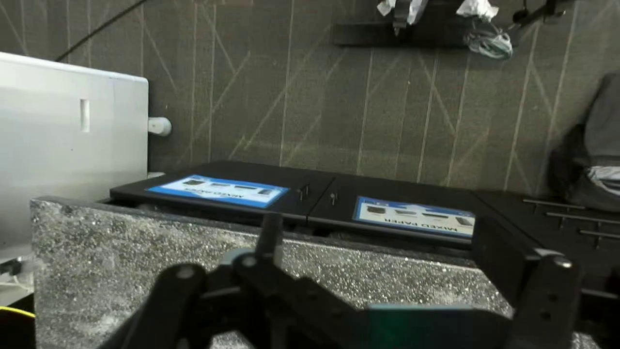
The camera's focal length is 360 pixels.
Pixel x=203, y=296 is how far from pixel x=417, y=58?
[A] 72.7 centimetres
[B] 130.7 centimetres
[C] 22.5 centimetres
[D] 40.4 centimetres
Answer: B
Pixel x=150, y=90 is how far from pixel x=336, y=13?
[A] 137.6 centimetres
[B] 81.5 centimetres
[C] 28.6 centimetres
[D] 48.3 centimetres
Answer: B
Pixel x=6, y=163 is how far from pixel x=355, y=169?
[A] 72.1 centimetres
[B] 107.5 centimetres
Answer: B
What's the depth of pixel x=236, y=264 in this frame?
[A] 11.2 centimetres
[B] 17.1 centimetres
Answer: A
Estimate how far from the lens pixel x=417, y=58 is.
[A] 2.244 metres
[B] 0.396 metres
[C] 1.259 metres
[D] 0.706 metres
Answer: C
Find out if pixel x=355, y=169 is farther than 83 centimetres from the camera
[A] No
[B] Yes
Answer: B
